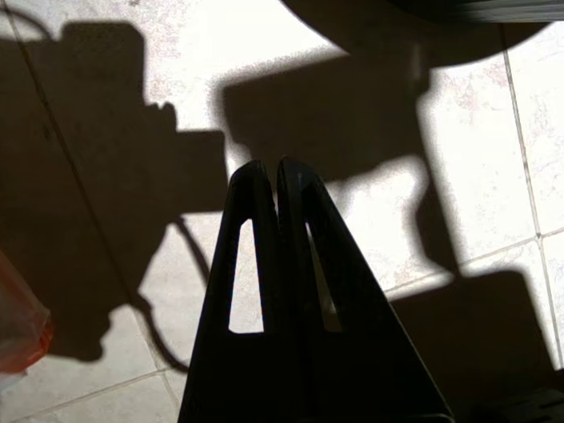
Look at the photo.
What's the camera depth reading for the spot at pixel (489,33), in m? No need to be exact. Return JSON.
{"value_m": 0.39}
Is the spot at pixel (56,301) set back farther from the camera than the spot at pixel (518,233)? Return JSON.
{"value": false}
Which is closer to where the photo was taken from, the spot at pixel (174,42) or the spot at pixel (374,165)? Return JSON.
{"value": "spot at pixel (174,42)"}
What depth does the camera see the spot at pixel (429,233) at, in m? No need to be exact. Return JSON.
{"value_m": 0.41}
